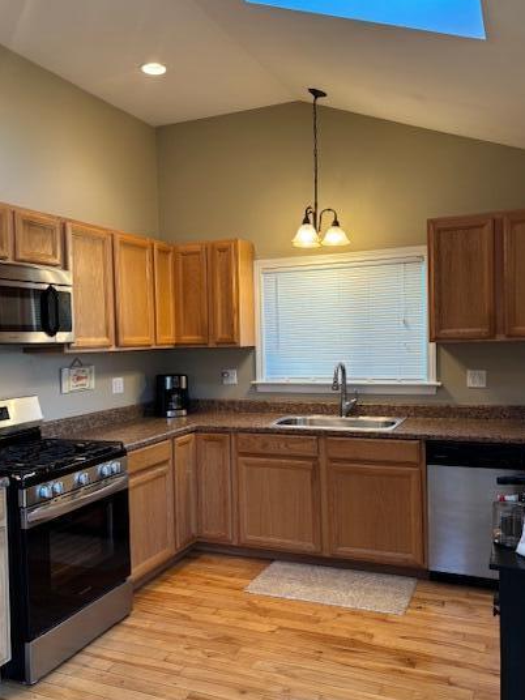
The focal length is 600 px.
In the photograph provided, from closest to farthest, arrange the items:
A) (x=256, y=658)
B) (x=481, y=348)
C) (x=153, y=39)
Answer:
(x=256, y=658) → (x=153, y=39) → (x=481, y=348)

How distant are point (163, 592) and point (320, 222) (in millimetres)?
2609

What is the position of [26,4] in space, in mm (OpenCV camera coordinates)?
(-1109, -1624, 2827)

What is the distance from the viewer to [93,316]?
3.47 m

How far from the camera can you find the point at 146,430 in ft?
12.2

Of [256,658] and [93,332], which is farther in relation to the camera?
[93,332]

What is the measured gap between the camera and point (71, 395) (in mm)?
3695

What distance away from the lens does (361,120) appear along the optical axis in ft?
13.3

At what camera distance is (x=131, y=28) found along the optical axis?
3.06m

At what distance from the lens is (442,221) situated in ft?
11.6

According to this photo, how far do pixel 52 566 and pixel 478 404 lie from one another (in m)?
2.65

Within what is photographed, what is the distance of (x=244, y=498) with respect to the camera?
3828 millimetres

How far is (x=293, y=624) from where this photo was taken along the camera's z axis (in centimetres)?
303

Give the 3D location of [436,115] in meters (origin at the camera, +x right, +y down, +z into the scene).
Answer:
(1.00, -1.34, 3.49)

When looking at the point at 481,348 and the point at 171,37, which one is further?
the point at 481,348

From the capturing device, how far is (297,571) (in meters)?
3.68

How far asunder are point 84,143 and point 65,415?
1755 millimetres

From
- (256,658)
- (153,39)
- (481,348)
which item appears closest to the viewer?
(256,658)

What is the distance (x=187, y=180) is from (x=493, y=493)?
10.0ft

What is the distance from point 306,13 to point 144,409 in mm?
2837

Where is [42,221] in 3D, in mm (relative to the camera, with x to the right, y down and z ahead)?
(-1131, -660, 3080)

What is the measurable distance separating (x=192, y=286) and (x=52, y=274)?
1.33m

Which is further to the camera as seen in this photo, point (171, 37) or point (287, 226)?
point (287, 226)
